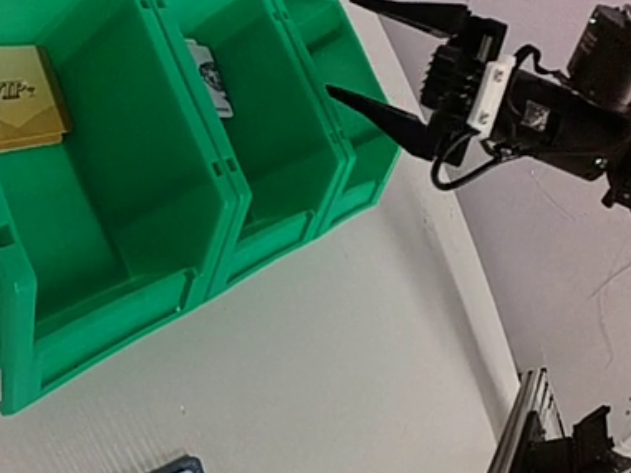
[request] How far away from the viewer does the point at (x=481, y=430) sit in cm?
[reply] roughly 62.3 centimetres
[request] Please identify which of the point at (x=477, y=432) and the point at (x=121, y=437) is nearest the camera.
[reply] the point at (x=121, y=437)
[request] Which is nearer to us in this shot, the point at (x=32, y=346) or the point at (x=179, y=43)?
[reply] the point at (x=32, y=346)
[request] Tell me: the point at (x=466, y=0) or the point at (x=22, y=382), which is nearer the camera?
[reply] the point at (x=22, y=382)
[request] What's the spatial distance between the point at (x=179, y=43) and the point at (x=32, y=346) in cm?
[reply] roughly 15.9 centimetres
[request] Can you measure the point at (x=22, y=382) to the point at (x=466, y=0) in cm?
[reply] roughly 77.1 centimetres
